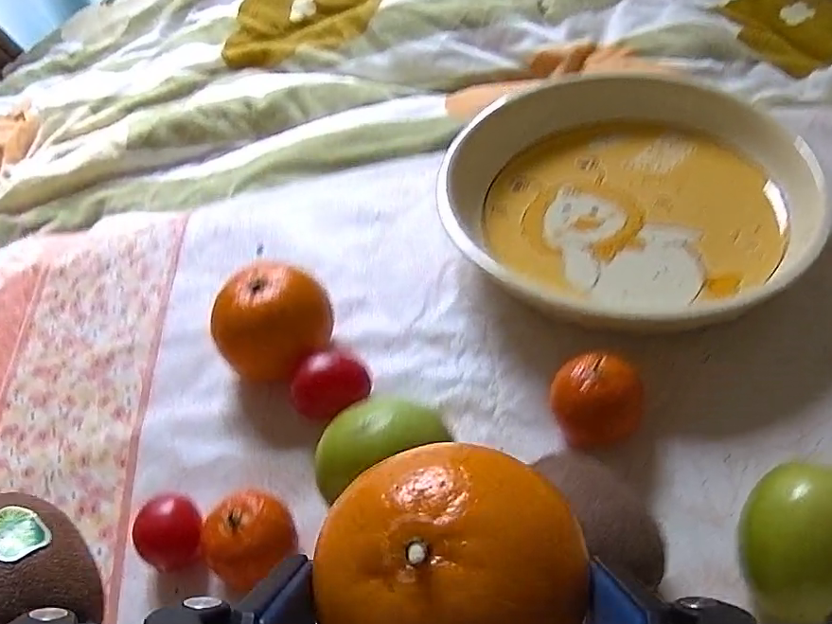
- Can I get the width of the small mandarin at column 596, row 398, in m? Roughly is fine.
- 0.04 metres.
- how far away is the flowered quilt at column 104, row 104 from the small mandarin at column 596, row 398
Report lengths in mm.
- 945 millimetres.
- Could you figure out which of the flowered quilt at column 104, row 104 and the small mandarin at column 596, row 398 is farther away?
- The flowered quilt.
